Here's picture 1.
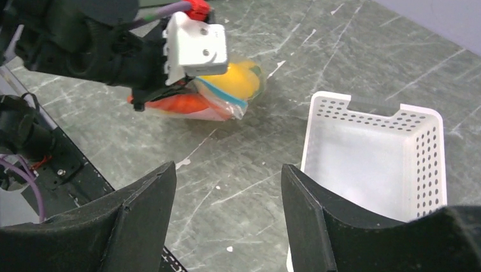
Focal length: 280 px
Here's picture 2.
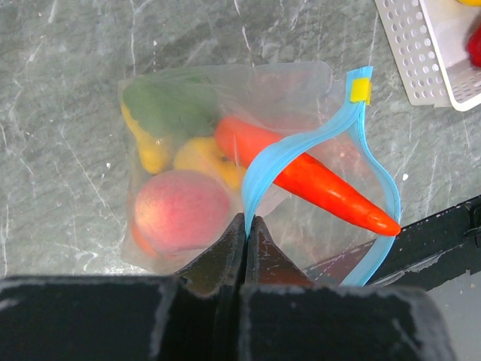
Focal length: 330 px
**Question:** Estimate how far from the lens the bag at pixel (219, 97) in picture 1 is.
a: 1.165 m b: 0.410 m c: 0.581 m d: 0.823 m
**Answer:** b

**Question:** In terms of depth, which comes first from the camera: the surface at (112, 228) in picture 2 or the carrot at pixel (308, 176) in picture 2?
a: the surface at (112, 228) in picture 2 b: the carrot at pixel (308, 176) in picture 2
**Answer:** b

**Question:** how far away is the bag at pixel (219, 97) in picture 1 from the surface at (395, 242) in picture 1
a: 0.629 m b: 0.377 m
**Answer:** b

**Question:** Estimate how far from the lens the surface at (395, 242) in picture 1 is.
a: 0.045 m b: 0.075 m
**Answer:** a

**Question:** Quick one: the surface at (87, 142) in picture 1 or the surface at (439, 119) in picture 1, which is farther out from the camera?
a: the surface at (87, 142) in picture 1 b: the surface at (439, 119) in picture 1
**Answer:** a

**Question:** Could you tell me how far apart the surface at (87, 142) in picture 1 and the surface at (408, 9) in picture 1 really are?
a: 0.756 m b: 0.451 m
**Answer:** a

